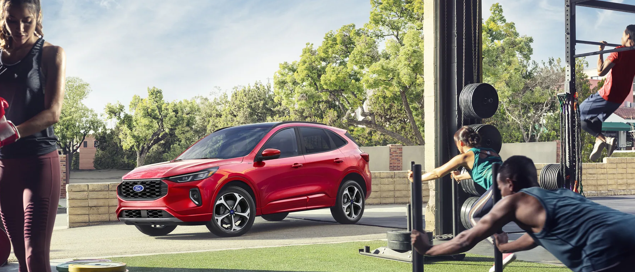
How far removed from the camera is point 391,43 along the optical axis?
3348 cm

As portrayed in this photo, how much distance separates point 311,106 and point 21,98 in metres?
36.6

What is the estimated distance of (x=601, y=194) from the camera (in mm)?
20850

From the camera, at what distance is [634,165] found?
21599 millimetres

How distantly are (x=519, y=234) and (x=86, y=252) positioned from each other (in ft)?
20.3

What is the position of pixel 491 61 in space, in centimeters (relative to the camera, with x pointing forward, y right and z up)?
(3446, 899, 389)

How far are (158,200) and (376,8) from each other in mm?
27372

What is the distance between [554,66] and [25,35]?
1770 inches

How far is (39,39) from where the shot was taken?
2.84 metres

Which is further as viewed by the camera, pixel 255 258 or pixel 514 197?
pixel 255 258

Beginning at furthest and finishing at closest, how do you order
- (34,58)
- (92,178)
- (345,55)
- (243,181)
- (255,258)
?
(92,178)
(345,55)
(243,181)
(255,258)
(34,58)

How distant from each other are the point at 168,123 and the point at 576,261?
50596 mm

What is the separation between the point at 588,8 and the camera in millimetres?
8706

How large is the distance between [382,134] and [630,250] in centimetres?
3990

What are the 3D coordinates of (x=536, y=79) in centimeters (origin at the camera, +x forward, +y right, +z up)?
(4174, 1368, 356)

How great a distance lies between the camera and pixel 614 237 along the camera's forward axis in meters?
3.01

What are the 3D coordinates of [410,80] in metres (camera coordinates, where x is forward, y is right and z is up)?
(32.33, 4.55, 2.74)

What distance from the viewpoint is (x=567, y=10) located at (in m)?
8.43

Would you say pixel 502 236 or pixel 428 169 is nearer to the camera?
pixel 502 236

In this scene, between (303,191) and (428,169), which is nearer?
(428,169)

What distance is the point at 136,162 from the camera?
2183 inches

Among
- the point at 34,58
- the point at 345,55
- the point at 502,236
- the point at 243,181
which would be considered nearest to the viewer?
the point at 34,58

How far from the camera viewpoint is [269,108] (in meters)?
55.2
